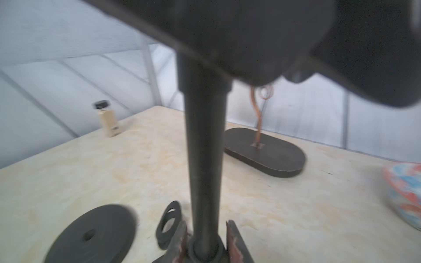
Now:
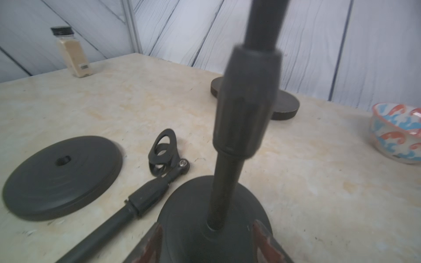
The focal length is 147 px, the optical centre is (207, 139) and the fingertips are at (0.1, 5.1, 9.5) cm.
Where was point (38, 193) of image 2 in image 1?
out of view
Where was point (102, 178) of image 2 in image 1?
[116, 254]
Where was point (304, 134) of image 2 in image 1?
[312, 196]
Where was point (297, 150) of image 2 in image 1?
[303, 218]
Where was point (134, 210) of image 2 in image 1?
out of view
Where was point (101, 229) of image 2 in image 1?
out of view
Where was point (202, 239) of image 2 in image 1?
out of view
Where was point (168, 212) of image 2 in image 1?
out of view
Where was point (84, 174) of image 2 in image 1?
[103, 249]
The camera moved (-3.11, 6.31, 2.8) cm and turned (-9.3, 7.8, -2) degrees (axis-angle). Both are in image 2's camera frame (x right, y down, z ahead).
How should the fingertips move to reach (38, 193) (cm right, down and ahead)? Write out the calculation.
Same point in image 1: out of view, so can't triangulate
Depth ≈ 15.0 cm
Right of the camera ≈ -17.4 cm
Down from the camera ≈ 5.0 cm
Offset = (right, down, depth) - fingertips = (-17.4, 5.0, 15.0) - (0.1, 5.1, 9.5) = (-17.5, -0.1, 5.5) cm
Between the fingers? no
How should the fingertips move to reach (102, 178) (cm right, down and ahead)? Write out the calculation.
Same point in image 1: (116, 254)
Lens distortion: small, but non-square pixels can throw off triangulation
Depth ≈ 16.8 cm
Right of the camera ≈ -12.1 cm
Down from the camera ≈ 4.1 cm
Offset = (right, down, depth) - fingertips = (-12.1, 4.1, 16.8) - (0.1, 5.1, 9.5) = (-12.2, -1.0, 7.3) cm
Between the fingers? no
